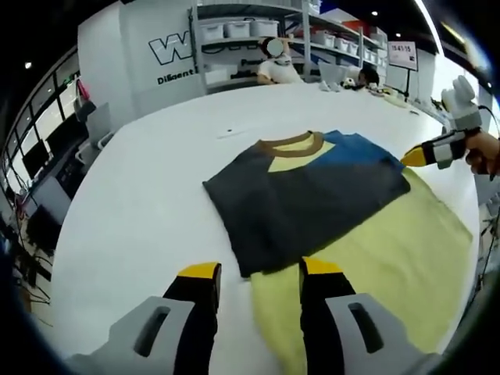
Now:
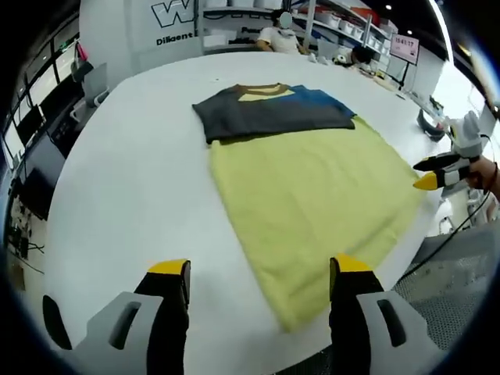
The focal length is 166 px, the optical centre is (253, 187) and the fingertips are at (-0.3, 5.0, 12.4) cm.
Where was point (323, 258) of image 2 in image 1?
out of view
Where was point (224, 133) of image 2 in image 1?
[268, 258]
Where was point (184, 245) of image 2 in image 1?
out of view
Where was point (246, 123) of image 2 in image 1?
[297, 228]
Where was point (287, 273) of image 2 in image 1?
out of view
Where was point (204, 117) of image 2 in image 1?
[223, 209]
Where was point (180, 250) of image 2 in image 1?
out of view
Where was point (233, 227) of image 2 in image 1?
out of view
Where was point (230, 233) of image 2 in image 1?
out of view
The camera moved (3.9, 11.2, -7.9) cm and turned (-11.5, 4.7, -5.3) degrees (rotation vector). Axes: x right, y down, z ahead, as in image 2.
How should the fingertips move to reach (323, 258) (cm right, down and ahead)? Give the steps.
Same point in image 1: out of view, so can't triangulate
Estimated depth ≈ 14.2 cm
Right of the camera ≈ 6.8 cm
Down from the camera ≈ 7.0 cm
Offset = (right, down, depth) - fingertips = (6.8, 7.0, 14.2) - (-0.3, 5.0, 12.4) = (7.1, 2.0, 1.8) cm
Would the fingertips close on that exact spot? no
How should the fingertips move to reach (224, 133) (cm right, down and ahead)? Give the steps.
Same point in image 1: (268, 258)
Lens distortion: small
Without the rotation = (268, 258) rotated by (11.5, -4.7, 5.3) degrees = (249, 222)
Shift in y = 222 - 133 = 89 px
Pixels from centre = 222 - 187 = 35 px
Depth = (focal length · move down - pixels from centre · move ahead) / shift = (166 · 11.2 - 35 · (-7.9)) / 89 = (1859.2 - (-276.5)) / 89 = 2135.7 / 89 = 24.0 cm
Right of the camera ≈ -4.4 cm
Down from the camera ≈ -8.1 cm
Offset = (right, down, depth) - fingertips = (-4.4, -8.1, 24.0) - (-0.3, 5.0, 12.4) = (-4.1, -13.1, 11.6) cm
Would the fingertips close on that exact spot? no
